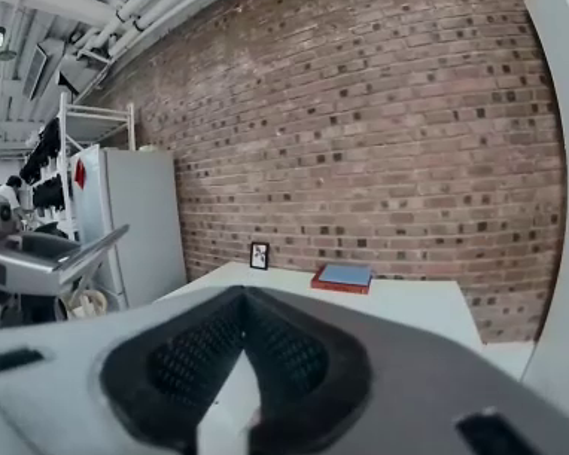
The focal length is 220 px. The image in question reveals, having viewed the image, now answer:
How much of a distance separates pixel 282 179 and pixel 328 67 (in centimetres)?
60.8

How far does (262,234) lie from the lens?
128.1 centimetres

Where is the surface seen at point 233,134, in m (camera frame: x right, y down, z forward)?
(-0.292, -0.534, 1.198)

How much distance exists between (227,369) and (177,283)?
5.190 feet

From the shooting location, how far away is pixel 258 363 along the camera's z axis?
10.8 centimetres

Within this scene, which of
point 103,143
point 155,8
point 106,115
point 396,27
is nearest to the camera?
point 396,27

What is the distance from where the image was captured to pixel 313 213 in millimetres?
1136

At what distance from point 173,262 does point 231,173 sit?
0.735 metres

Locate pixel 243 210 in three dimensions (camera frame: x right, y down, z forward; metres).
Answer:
(-0.237, -0.096, 1.297)

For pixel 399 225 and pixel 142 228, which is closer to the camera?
pixel 399 225

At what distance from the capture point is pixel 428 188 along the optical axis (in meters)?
0.903

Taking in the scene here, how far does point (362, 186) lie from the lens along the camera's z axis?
3.314 ft

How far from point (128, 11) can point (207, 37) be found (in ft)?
1.931

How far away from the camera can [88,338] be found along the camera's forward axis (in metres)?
0.055

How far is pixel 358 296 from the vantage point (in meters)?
0.949

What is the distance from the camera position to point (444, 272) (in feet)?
3.148

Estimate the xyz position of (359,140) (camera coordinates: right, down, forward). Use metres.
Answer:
(0.350, -0.381, 0.958)

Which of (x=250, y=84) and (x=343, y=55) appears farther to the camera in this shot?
(x=250, y=84)

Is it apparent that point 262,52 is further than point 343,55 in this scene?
Yes

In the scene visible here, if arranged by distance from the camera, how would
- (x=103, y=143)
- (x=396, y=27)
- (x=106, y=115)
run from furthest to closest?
(x=103, y=143)
(x=106, y=115)
(x=396, y=27)

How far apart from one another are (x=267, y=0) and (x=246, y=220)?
1322 millimetres

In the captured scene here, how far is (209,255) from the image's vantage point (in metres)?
1.491

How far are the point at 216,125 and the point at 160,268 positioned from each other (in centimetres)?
98.1
